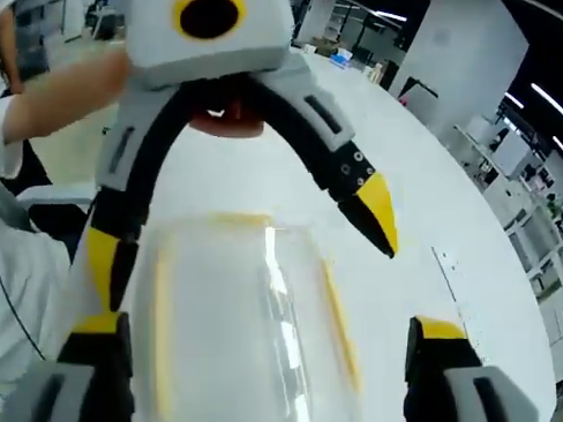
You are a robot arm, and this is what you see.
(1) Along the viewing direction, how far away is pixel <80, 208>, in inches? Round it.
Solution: roughly 17 inches
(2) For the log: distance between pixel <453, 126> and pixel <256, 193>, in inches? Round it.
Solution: roughly 113 inches
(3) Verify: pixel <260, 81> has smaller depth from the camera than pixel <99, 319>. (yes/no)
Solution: no
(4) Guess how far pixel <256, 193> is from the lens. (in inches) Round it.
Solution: roughly 14 inches
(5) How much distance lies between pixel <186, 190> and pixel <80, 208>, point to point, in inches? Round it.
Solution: roughly 14 inches
